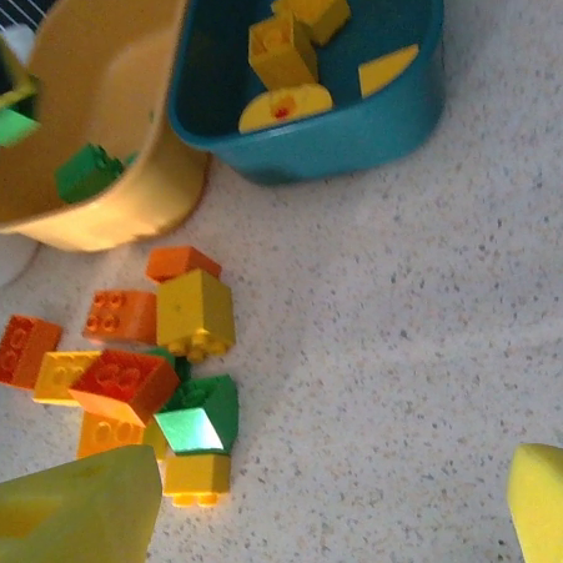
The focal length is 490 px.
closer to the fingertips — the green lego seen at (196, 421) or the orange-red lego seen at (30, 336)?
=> the green lego
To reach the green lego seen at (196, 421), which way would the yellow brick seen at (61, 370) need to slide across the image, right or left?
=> right
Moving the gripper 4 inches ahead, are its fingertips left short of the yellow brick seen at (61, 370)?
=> yes
